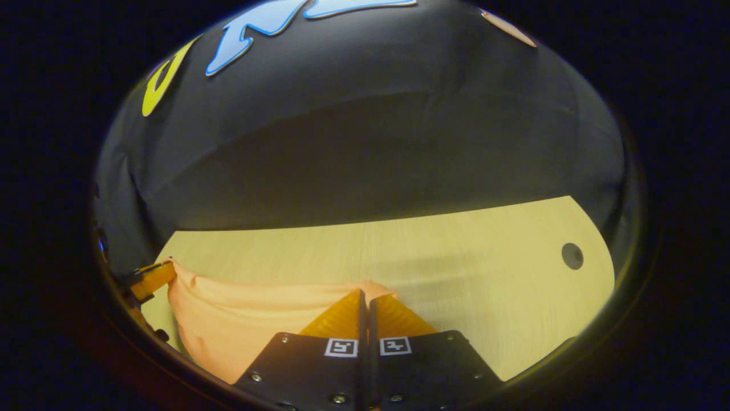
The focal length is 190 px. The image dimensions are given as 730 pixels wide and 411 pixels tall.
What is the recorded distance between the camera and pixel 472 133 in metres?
0.202

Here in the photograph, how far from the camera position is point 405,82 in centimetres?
17.1

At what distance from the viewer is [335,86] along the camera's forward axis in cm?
18.1

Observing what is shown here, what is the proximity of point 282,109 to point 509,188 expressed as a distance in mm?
384

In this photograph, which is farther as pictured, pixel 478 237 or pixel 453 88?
pixel 478 237

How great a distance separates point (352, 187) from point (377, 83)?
175 mm

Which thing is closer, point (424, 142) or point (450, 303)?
point (450, 303)

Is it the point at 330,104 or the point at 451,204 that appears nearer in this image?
the point at 330,104

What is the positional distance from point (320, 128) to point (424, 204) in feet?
0.670

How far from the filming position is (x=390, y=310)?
0.336ft

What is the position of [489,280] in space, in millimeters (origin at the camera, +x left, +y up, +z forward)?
(-146, -94, 165)

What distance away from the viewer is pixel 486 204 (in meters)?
0.269

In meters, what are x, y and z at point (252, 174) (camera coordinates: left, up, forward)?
(0.197, 0.069, 0.269)

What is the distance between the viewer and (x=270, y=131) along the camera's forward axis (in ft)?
0.716

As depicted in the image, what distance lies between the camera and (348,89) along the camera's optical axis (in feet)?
0.604

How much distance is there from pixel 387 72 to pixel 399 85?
0.082ft

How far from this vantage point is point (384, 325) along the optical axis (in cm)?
8.5

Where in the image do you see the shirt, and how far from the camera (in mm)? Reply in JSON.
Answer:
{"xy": [239, 319], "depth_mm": 155}
